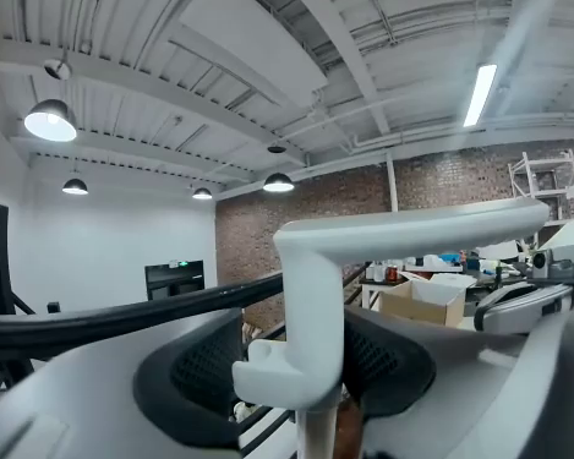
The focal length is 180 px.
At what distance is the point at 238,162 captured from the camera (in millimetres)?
4652

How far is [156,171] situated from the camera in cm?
467.0

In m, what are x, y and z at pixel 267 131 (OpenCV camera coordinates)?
(-0.353, -1.795, 3.117)

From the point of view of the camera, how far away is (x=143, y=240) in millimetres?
4499

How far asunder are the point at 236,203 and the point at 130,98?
4.289 meters

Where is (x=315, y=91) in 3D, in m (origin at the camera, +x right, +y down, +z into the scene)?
(0.341, -1.616, 1.836)

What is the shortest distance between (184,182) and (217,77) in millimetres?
4457

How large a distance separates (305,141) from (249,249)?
135.63 inches

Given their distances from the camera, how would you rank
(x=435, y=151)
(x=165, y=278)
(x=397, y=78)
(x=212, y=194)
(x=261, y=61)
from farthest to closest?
(x=212, y=194) → (x=165, y=278) → (x=435, y=151) → (x=397, y=78) → (x=261, y=61)

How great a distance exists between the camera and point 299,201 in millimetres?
4456

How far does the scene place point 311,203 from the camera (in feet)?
13.990

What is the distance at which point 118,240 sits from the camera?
12.784ft

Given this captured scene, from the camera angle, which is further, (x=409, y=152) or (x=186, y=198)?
(x=186, y=198)

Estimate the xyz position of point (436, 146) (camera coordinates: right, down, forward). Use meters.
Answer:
(2.705, -1.464, 2.637)

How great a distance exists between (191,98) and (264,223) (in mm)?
3616

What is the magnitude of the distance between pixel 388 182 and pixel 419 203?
68.9 centimetres

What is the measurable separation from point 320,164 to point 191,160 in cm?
299.8

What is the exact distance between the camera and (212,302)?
469 millimetres

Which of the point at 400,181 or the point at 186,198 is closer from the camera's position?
the point at 400,181

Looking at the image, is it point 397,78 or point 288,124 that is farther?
point 288,124

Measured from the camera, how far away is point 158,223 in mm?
4849

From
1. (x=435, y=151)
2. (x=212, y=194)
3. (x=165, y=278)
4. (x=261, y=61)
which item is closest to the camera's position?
(x=261, y=61)

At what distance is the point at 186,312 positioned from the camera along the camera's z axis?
41.2 centimetres
